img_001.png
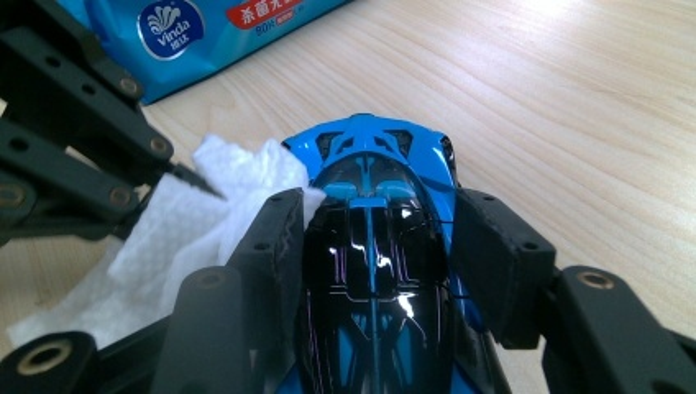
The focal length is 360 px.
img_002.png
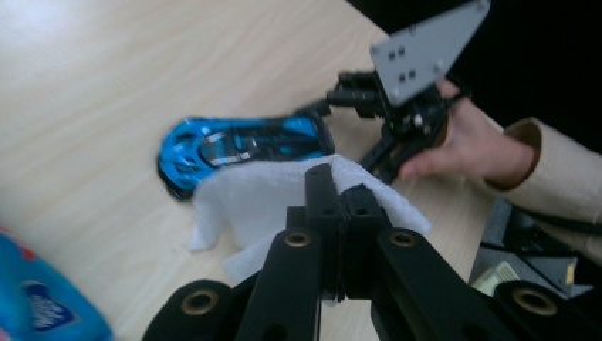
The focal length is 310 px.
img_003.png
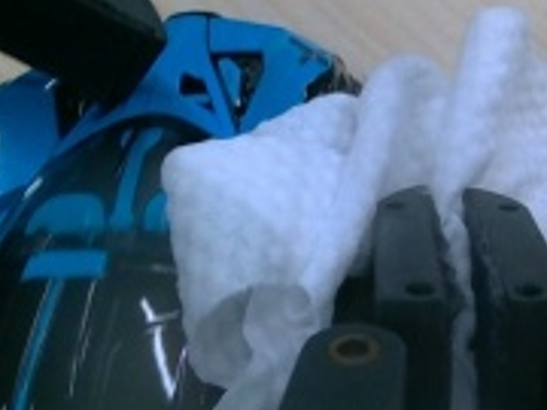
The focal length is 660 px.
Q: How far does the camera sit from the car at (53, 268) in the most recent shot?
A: I'd say 9.1 centimetres.
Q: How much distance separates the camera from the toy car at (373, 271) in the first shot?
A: Approximately 8.3 centimetres.
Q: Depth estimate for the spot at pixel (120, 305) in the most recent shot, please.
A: The spot at pixel (120, 305) in the most recent shot sits about 8.2 centimetres away.
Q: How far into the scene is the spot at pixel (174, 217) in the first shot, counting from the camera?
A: About 9.2 centimetres from the camera.
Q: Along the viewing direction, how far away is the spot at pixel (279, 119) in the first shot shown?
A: Looks like 18.4 centimetres.
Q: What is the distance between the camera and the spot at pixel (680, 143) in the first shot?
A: 15.7 centimetres, roughly.
